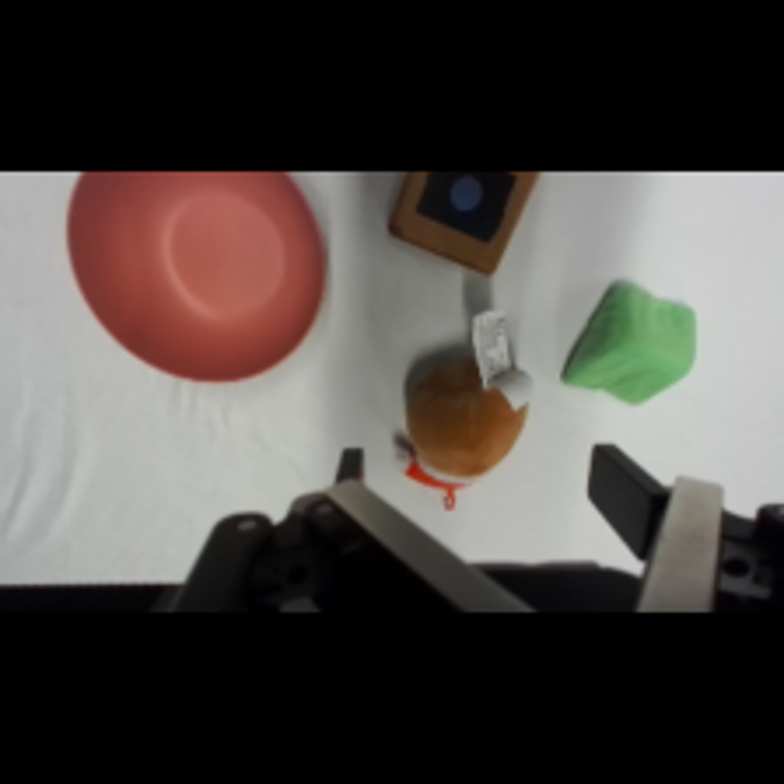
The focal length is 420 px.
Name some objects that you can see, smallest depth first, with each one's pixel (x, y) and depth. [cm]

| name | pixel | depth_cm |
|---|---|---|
| brown wooden box | [411, 225] | 30.4 |
| green block | [638, 344] | 32.3 |
| red bowl | [201, 274] | 34.4 |

